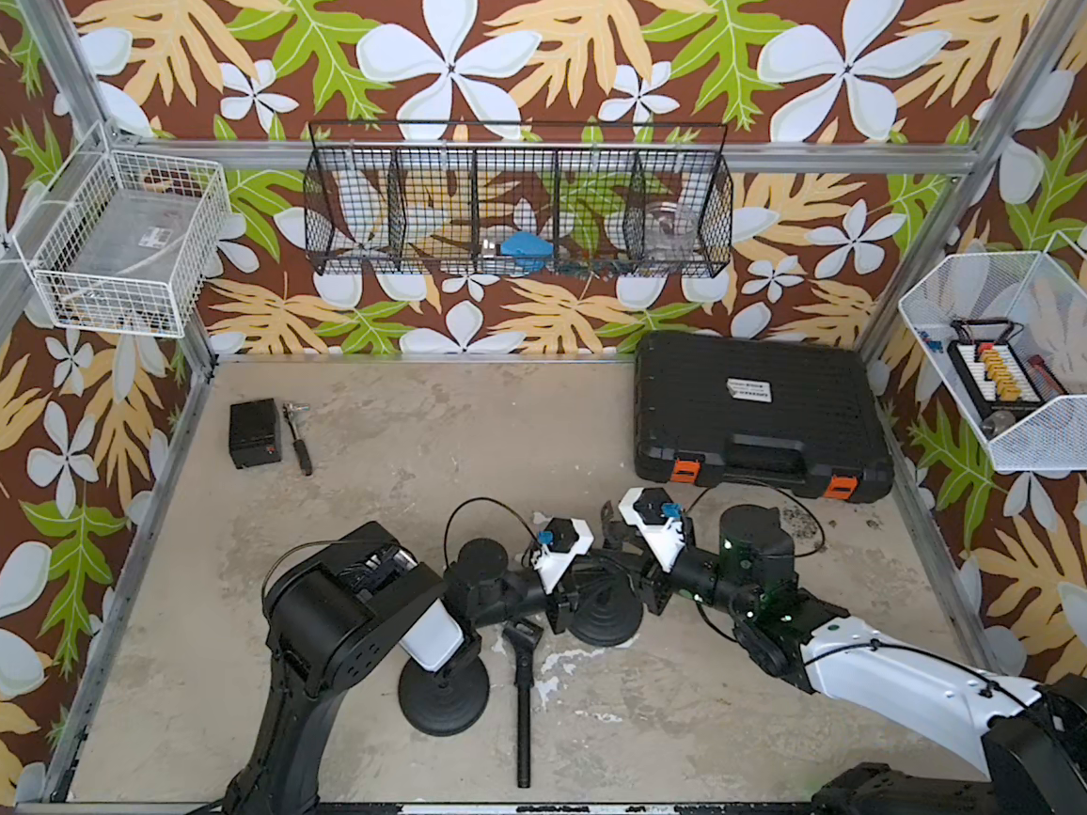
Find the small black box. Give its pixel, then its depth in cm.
(254, 434), 107.7 cm
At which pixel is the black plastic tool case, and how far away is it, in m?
(748, 406), 1.076 m
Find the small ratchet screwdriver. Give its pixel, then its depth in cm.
(291, 411), 113.5 cm
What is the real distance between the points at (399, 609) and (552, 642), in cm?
41.0
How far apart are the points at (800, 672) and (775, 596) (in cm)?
7.5
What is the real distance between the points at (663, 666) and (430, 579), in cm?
44.5
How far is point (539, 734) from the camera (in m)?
0.837
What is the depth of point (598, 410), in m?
1.162
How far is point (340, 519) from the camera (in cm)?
102.9
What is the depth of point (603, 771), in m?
0.813
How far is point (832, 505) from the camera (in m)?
1.045
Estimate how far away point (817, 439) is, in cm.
102.6
